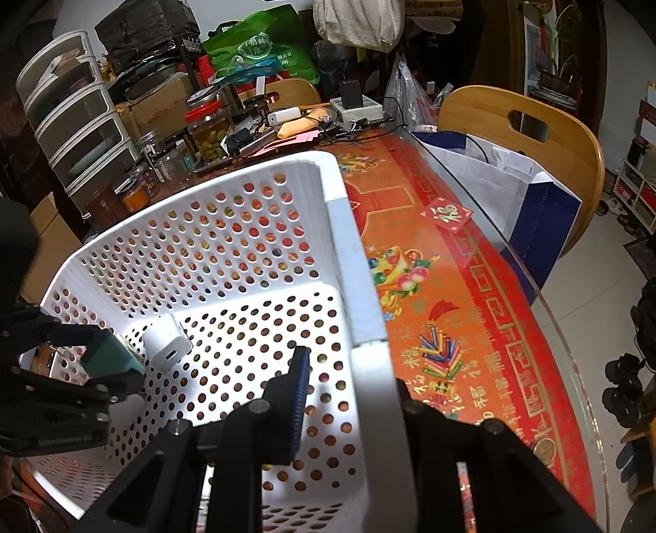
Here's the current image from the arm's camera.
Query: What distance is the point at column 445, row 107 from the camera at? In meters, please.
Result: 0.501 meters
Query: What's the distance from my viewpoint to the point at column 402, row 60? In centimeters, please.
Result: 59.0 centimeters
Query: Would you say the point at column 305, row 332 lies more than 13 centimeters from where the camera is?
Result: yes
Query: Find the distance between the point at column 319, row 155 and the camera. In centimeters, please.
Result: 15.6 centimeters
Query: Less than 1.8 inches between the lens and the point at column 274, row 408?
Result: no
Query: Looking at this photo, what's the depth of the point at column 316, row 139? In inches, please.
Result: 19.5 inches
